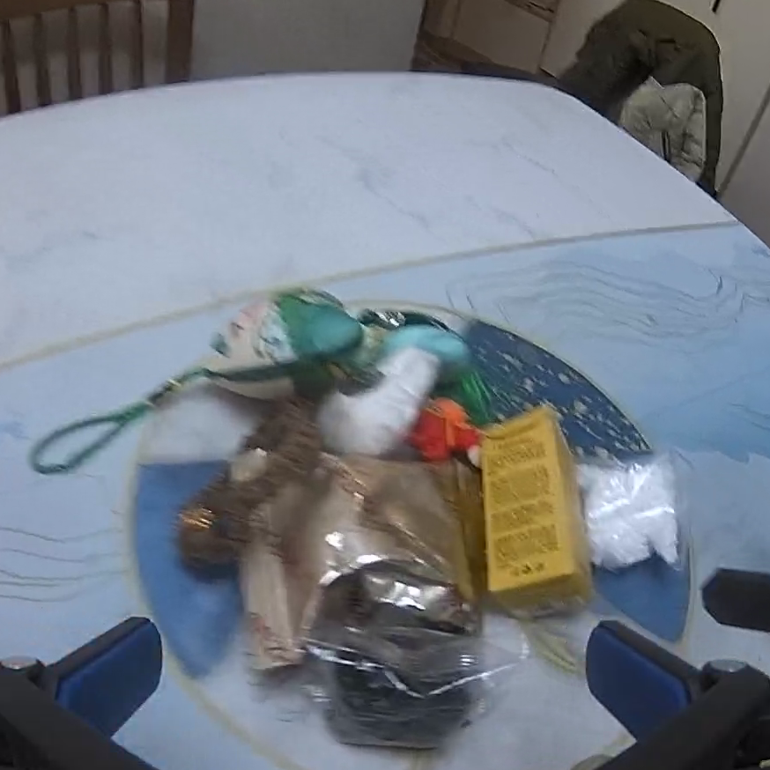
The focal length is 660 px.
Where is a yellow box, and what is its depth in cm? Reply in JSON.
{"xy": [536, 520], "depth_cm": 22.6}
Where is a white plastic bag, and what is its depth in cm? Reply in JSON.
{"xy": [631, 511], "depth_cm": 25.4}
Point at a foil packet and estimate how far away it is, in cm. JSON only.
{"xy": [384, 577], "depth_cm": 20.3}
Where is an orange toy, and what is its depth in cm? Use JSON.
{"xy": [446, 432], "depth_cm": 26.7}
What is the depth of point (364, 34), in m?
1.111
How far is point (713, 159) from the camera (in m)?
1.177
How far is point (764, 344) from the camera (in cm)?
38.7
